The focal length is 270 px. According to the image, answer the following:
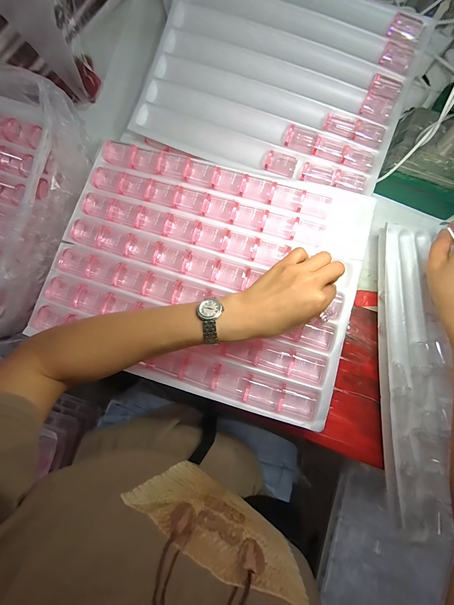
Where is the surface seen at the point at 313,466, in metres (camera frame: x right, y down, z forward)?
(0.296, 0.556, 0.933)

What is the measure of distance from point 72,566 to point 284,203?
0.401m

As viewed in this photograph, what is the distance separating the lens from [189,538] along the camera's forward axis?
0.228 metres

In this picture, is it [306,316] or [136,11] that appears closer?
[306,316]

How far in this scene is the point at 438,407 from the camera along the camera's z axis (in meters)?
0.335

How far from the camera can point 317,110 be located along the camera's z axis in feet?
1.353

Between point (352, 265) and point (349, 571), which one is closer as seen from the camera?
point (352, 265)

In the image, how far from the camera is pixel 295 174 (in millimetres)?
407

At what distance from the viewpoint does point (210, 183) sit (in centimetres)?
36.5

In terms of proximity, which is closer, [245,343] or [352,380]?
[245,343]

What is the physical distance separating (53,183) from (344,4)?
21.11 inches

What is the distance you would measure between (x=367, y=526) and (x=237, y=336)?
654 millimetres

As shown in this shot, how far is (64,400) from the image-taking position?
2.190 feet

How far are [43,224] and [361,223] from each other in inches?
17.42

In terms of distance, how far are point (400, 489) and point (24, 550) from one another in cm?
36.8

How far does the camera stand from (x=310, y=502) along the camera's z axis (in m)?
0.894

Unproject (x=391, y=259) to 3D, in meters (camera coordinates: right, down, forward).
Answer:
(0.221, -0.059, 0.356)

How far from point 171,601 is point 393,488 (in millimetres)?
283

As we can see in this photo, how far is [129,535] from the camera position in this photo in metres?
0.209

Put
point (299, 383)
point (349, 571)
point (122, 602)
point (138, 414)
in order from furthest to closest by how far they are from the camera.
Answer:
point (349, 571) > point (138, 414) > point (299, 383) > point (122, 602)

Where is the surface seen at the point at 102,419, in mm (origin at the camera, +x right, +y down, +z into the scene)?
(-209, 194, 457)

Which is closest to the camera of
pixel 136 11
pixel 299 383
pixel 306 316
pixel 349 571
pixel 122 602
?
pixel 122 602

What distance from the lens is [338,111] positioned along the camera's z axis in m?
0.398
